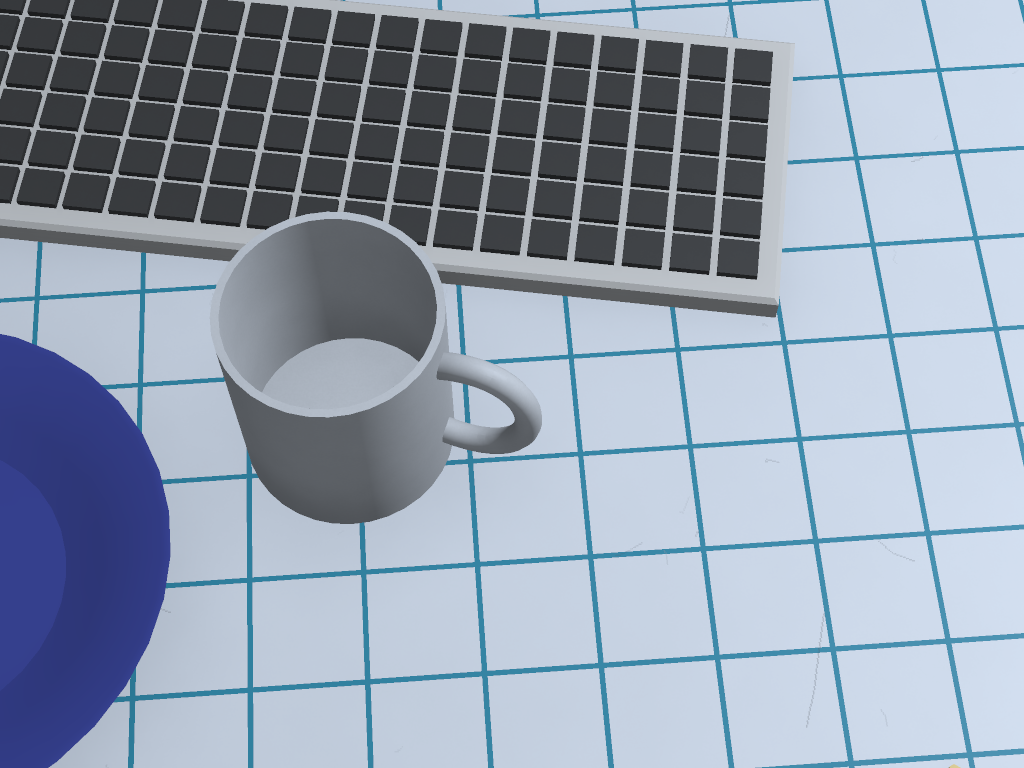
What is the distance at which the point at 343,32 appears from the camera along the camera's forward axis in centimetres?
77.0

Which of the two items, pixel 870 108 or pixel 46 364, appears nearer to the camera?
pixel 46 364

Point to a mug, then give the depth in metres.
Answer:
[346, 347], 0.715 metres

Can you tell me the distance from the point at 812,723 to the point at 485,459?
0.519 feet

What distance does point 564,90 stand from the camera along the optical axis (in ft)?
2.479

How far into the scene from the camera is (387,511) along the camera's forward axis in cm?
68.2

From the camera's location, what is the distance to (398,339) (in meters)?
0.708

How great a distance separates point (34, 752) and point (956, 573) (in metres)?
0.341

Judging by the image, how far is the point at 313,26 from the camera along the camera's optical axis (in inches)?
30.38

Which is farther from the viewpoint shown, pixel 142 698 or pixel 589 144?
pixel 589 144

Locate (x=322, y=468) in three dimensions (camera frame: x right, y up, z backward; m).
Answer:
(-0.067, -0.030, -0.640)

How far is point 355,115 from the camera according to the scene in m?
0.752

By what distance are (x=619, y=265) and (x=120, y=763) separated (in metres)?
0.270

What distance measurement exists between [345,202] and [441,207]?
0.128 ft

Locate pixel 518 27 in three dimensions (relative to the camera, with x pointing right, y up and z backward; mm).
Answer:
(3, 153, -775)

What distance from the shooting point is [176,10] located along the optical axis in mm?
776

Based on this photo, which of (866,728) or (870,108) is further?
(870,108)

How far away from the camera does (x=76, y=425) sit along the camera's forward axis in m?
0.687
